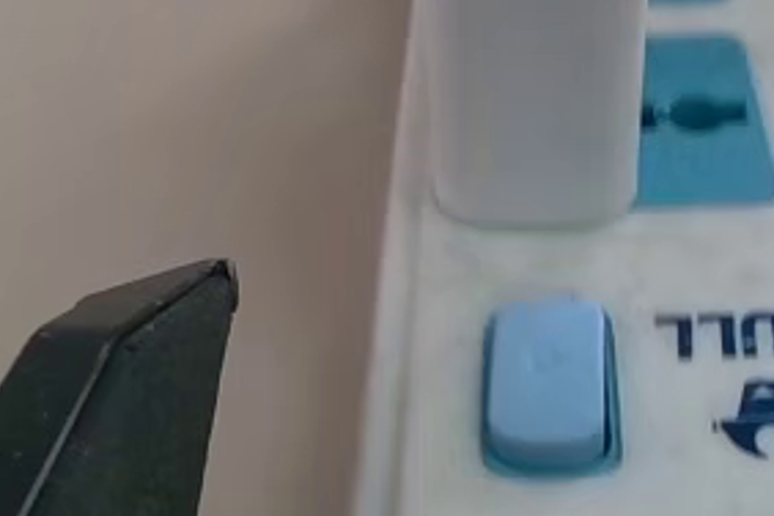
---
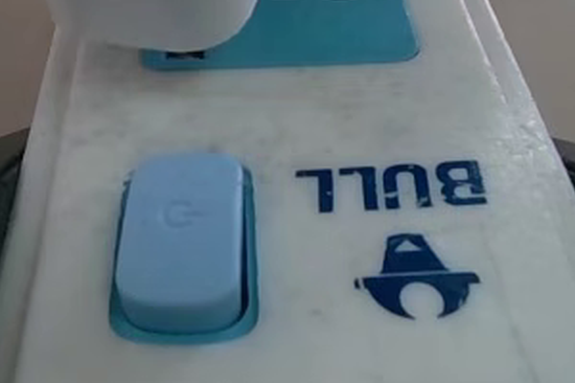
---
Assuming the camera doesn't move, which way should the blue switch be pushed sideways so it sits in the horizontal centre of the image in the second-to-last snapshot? Left
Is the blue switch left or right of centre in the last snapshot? Left
